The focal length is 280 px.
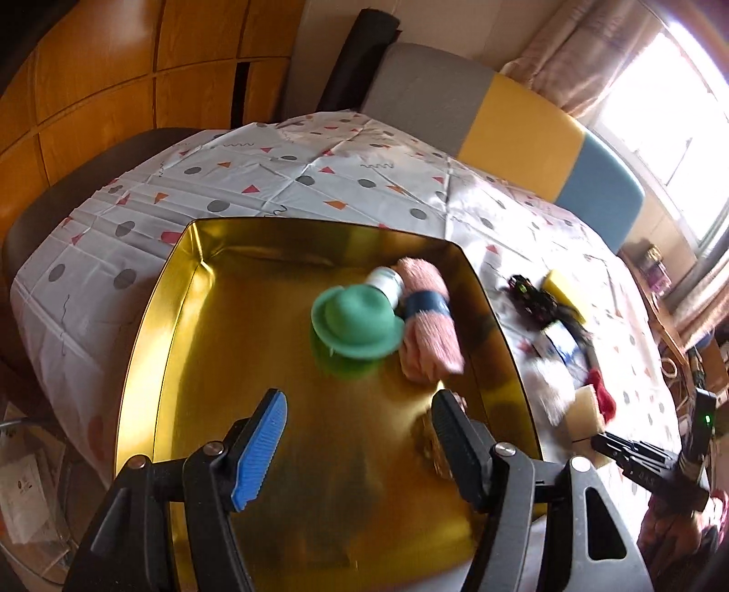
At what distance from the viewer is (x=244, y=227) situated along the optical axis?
0.240 metres

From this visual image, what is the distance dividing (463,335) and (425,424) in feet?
0.339

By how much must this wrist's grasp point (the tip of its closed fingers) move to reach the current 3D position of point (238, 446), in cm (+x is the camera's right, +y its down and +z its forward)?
(-3.7, 0.5, -5.6)

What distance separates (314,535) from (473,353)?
208 mm

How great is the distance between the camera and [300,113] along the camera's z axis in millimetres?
1100

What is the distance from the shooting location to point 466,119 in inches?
27.66

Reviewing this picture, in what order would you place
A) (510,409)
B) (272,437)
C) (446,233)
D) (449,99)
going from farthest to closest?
(449,99)
(446,233)
(510,409)
(272,437)

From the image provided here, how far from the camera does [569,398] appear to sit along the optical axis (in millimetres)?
225

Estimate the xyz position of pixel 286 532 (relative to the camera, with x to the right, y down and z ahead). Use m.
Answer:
(-0.047, 0.141, 0.140)

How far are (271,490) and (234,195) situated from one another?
13.86 inches

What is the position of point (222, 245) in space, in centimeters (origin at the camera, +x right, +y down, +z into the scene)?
(-13.6, -7.2, 24.9)

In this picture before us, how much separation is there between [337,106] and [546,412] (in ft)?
3.729

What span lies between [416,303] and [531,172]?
2.861 feet

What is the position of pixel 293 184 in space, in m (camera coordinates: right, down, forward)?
(-0.096, -0.198, 0.373)

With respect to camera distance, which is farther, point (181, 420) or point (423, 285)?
point (423, 285)

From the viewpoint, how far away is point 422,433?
20.4 cm

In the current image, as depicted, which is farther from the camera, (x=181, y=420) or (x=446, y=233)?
(x=446, y=233)

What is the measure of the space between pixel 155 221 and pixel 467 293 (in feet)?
1.254

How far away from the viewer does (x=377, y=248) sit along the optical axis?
278mm

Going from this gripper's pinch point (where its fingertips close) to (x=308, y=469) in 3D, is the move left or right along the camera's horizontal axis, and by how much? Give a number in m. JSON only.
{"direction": "left", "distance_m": 0.034}

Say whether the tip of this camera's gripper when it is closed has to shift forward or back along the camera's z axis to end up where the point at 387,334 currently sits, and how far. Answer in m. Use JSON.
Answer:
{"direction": "forward", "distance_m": 0.084}

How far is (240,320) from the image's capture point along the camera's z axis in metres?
0.225

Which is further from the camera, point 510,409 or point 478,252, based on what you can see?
point 478,252

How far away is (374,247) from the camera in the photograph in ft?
0.908

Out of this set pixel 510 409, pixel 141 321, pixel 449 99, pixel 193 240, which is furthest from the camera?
pixel 449 99

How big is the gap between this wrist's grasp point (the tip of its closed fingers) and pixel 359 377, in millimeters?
92

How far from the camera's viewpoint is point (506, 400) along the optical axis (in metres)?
0.201
